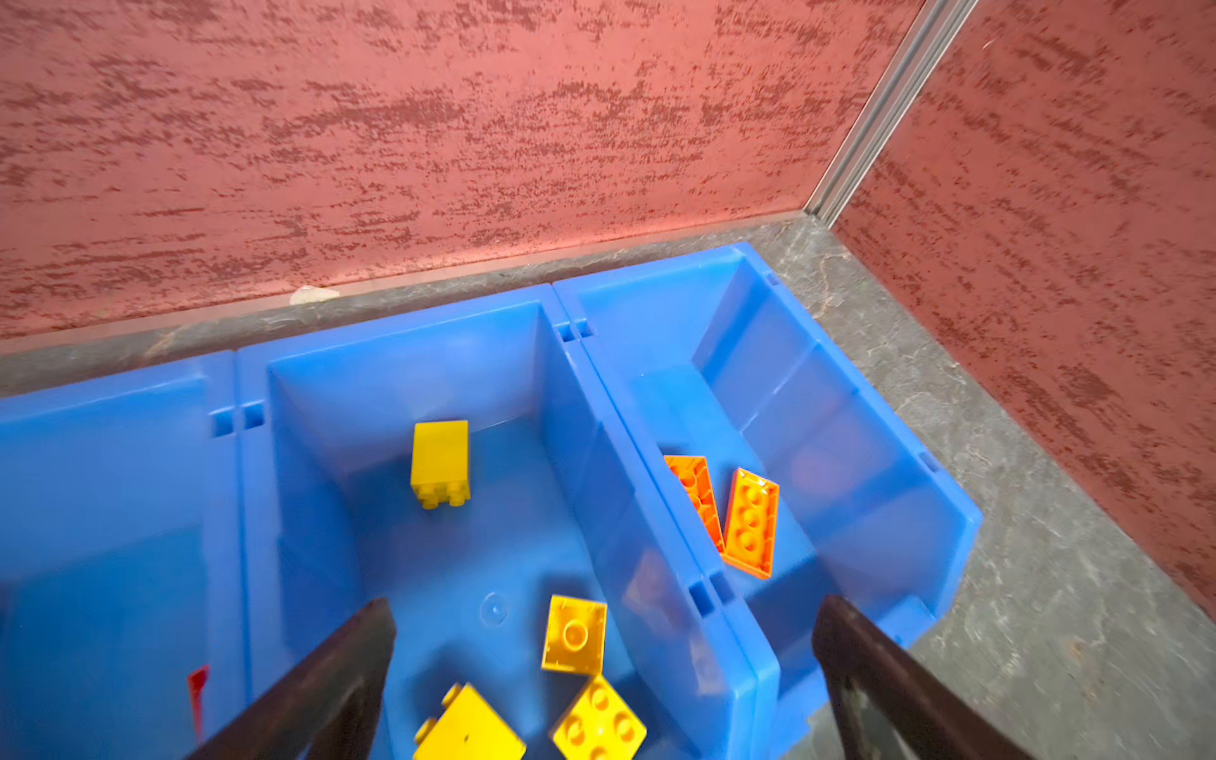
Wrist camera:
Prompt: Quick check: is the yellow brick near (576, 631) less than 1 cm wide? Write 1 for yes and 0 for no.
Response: 0

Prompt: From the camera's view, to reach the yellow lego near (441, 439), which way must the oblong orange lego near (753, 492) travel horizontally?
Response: Left.

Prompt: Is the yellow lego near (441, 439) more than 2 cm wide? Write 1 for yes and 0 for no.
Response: 1

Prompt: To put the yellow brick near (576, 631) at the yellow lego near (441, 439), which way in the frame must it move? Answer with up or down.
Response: Up.

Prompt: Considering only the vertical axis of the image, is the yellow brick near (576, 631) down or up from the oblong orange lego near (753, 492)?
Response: Down.

